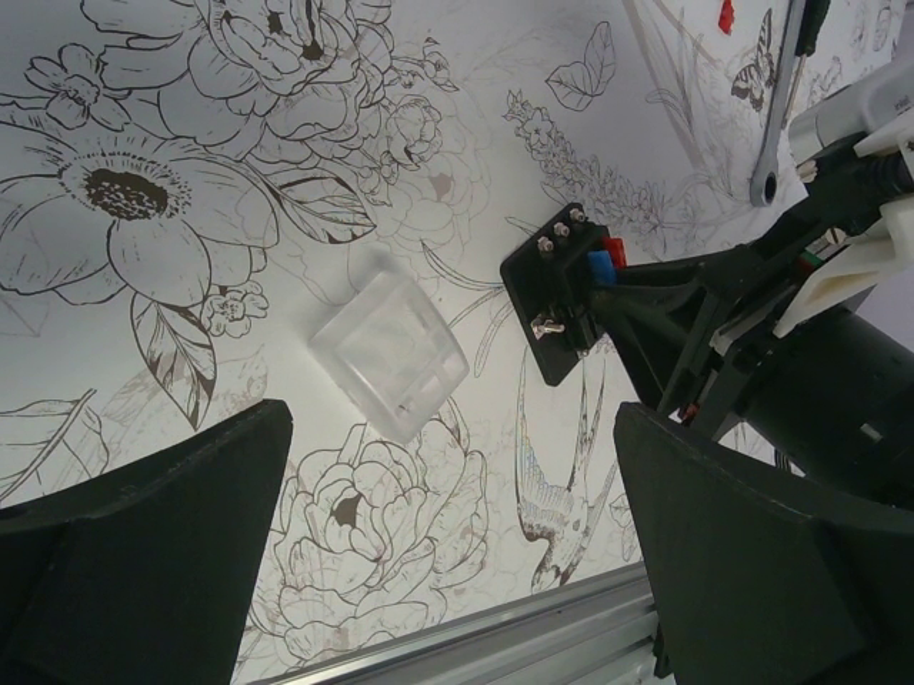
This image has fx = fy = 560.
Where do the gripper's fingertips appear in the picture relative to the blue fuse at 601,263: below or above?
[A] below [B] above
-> [A]
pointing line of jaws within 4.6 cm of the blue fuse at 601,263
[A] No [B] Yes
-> [A]
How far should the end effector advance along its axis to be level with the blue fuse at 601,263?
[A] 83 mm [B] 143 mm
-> [B]
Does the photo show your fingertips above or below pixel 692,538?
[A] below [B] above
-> [B]
